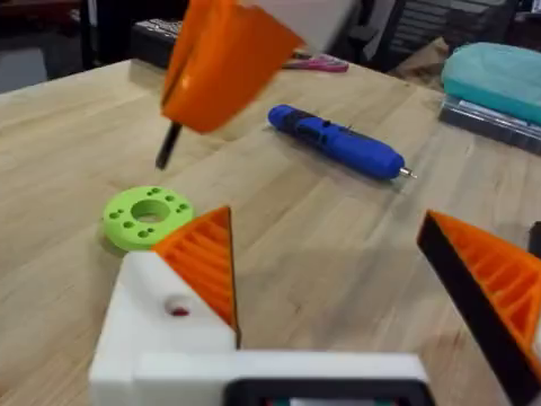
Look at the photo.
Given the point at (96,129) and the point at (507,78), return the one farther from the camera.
The point at (507,78).
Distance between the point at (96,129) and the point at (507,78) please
67.2 cm.
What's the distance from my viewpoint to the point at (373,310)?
37.9 cm.
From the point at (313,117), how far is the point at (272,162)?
10.1 cm.
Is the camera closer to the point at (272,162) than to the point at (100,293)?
No.
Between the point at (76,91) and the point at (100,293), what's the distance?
40.7 cm.
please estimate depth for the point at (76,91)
61.3 cm.
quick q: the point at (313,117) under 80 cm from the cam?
Yes.
